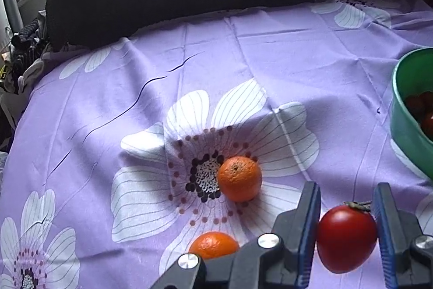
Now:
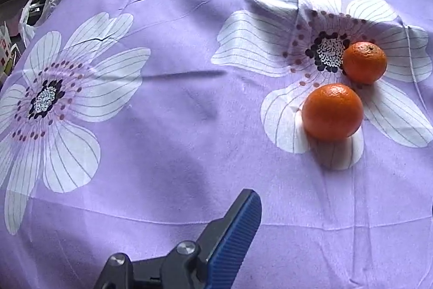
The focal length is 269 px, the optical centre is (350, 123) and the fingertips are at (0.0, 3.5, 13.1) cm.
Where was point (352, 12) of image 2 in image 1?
[218, 120]
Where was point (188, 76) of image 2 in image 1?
[103, 256]
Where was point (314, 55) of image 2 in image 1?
[195, 187]
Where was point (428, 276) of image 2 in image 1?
out of view
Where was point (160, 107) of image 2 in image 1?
[98, 287]
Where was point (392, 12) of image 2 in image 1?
[263, 94]
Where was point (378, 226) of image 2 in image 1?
out of view
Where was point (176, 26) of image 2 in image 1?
[84, 198]
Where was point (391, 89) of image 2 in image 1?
[278, 190]
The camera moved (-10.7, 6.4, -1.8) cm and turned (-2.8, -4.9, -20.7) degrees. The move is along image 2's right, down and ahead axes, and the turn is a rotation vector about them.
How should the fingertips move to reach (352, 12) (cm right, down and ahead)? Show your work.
Same point in image 1: (218, 120)
Lens distortion: too large to triangulate
Depth ≈ 28.4 cm
Right of the camera ≈ 0.3 cm
Down from the camera ≈ -12.4 cm
From the fingertips = (right, down, depth) - fingertips = (0.3, -12.4, 28.4) - (0.0, 3.5, 13.1) = (0.3, -15.9, 15.3) cm
Between the fingers? no
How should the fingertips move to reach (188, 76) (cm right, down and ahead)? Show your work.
Same point in image 1: (103, 256)
Lens distortion: too large to triangulate
Depth ≈ 17.9 cm
Right of the camera ≈ -12.5 cm
Down from the camera ≈ -3.6 cm
From the fingertips = (right, down, depth) - fingertips = (-12.5, -3.6, 17.9) - (0.0, 3.5, 13.1) = (-12.5, -7.1, 4.8) cm
Between the fingers? no
